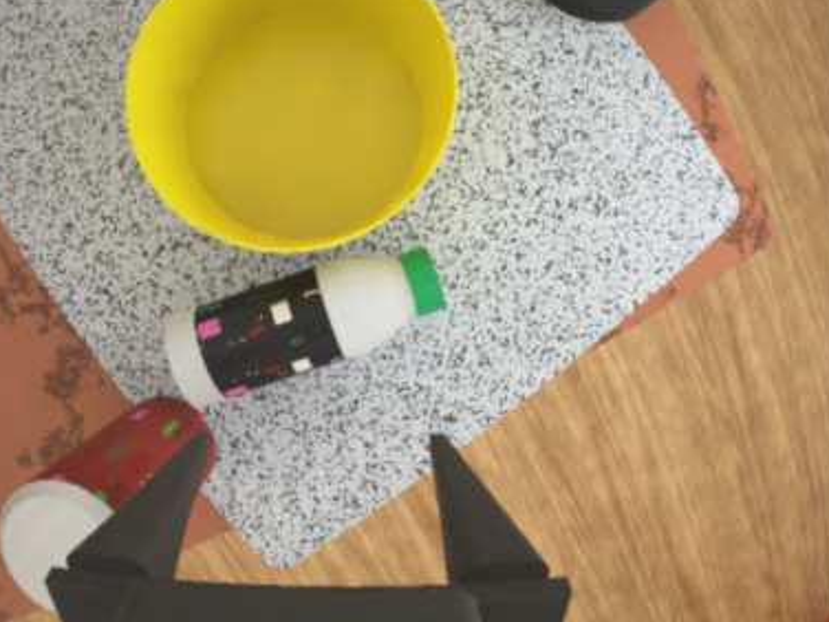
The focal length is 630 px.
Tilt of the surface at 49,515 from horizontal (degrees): 0°
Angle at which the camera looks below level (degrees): 83°
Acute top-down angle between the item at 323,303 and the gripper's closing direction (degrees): 18°
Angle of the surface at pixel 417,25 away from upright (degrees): 3°
